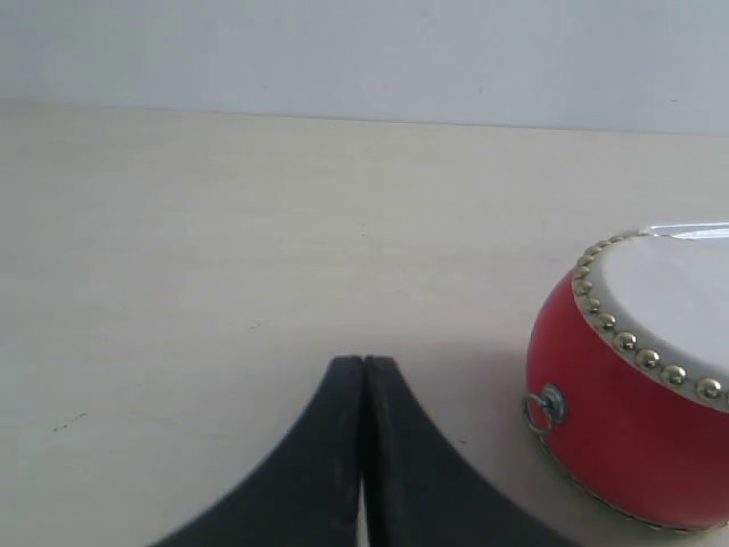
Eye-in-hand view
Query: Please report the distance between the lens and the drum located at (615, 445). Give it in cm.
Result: Approximately 25.0 centimeters
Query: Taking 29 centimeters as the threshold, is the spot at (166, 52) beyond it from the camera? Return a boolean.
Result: True
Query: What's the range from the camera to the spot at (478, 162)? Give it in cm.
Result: Approximately 60.6 centimeters
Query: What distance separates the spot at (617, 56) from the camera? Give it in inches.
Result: Approximately 25.9 inches
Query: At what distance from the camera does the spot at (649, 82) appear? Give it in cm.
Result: Approximately 68.2 centimeters
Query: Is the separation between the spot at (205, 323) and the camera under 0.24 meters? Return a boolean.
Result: False
